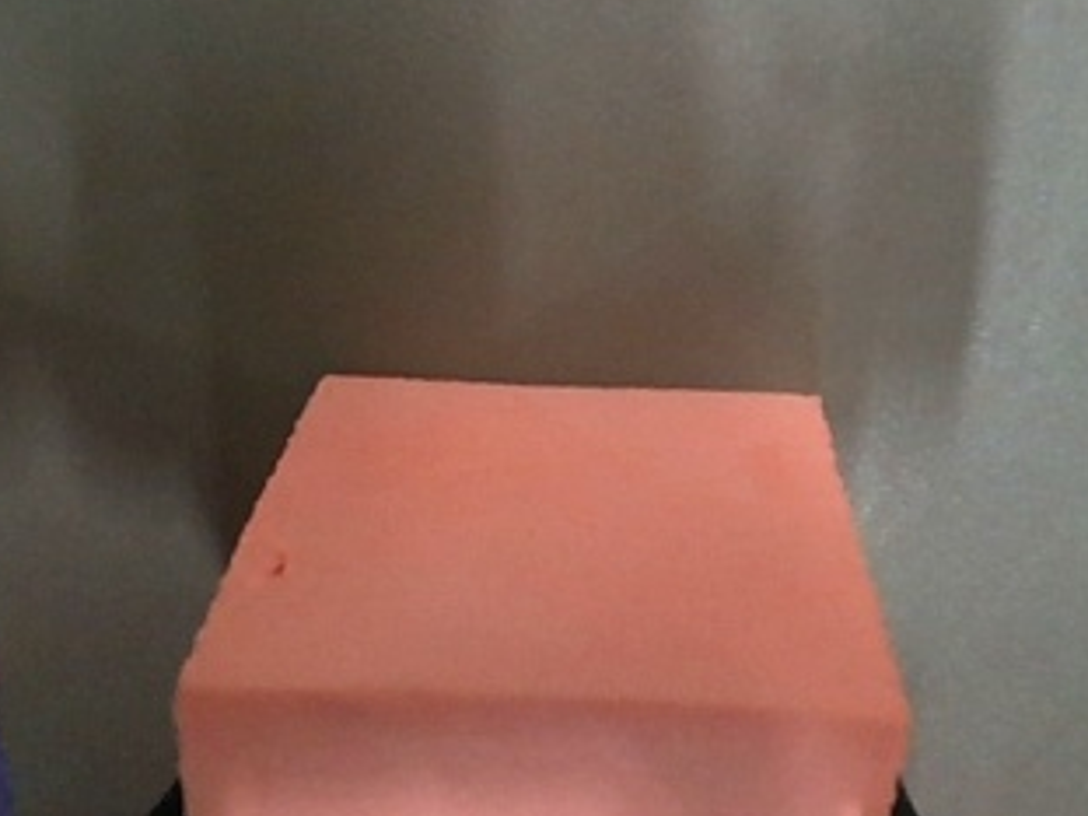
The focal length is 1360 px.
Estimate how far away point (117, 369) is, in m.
0.165
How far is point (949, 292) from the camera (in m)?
0.161
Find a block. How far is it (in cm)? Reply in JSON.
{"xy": [544, 698], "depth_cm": 10.9}
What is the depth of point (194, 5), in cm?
14.9
